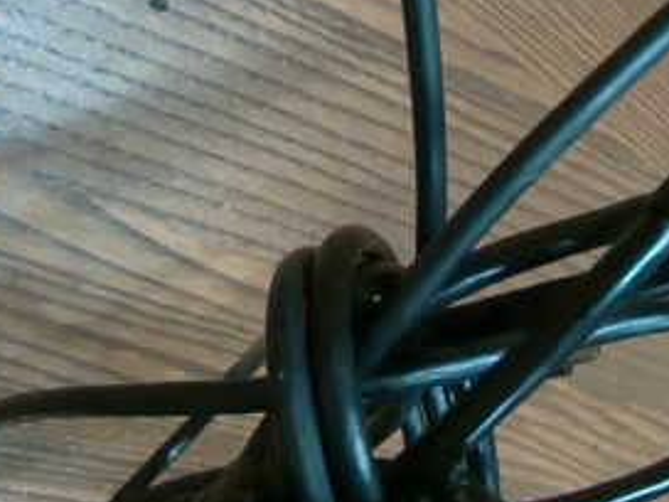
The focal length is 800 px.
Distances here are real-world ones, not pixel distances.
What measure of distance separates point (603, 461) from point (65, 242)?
0.315m

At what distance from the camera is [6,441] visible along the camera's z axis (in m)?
0.233

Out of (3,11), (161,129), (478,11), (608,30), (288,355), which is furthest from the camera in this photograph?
(608,30)

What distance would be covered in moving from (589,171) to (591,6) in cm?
7.7

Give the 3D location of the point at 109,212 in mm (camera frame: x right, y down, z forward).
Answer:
(-67, -12, 241)

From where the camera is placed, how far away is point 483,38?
1.061 ft

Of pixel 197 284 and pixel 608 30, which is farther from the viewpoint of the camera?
pixel 608 30

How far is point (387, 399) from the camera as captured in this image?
0.334 feet

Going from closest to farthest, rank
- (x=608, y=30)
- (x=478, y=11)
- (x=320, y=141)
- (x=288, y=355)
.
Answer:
(x=288, y=355), (x=320, y=141), (x=478, y=11), (x=608, y=30)

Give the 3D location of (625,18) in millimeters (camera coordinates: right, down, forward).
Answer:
(142, -113, 380)

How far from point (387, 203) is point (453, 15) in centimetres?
7.9

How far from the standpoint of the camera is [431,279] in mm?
101

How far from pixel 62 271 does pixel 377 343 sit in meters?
0.159

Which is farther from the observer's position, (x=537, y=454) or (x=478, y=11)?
(x=537, y=454)

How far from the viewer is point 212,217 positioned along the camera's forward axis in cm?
26.2

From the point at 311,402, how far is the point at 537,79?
11.23 inches

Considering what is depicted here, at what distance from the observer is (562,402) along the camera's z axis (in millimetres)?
395

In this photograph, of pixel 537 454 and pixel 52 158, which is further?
pixel 537 454

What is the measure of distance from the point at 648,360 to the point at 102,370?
1.020 feet

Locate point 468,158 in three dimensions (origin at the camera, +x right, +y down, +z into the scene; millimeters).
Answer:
(56, -38, 329)

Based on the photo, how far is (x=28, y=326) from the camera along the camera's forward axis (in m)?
0.232

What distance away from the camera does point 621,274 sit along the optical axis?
0.095m

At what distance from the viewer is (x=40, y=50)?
22.2 centimetres
